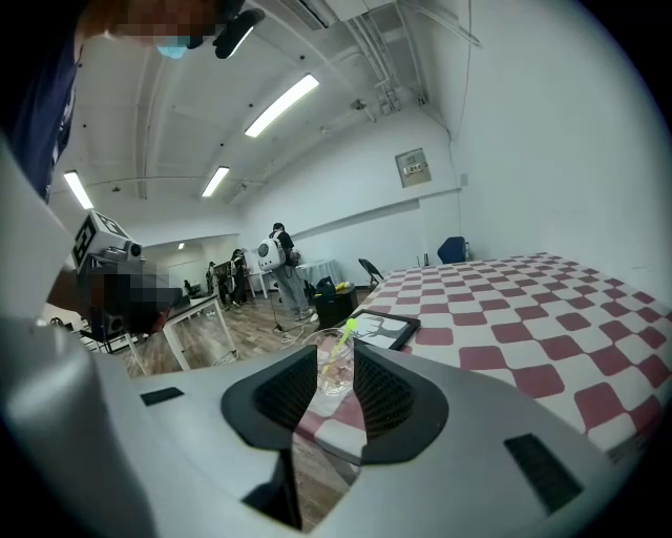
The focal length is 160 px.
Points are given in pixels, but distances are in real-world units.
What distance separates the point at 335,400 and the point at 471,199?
2509mm

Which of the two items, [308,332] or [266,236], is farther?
[266,236]

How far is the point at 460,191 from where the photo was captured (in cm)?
188.0

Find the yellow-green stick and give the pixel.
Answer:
(349, 326)

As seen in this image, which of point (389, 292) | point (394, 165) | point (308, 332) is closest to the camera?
point (389, 292)

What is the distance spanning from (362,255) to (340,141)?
2252 mm

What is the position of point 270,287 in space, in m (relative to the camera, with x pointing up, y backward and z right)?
(-0.598, -4.566, -1.989)

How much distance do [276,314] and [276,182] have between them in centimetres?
308.2

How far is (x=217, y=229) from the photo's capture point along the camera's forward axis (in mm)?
3978

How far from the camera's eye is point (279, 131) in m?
2.28

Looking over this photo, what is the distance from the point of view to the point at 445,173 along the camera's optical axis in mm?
1900

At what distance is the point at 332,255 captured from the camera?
3371mm

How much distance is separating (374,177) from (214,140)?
298.6cm

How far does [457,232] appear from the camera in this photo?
2.05 metres

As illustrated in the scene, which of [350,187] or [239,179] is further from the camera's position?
[239,179]

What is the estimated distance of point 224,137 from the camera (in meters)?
2.00

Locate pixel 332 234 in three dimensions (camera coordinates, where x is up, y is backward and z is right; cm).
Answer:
(67.7, -324.1, -8.4)

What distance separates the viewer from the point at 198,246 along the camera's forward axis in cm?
582.5
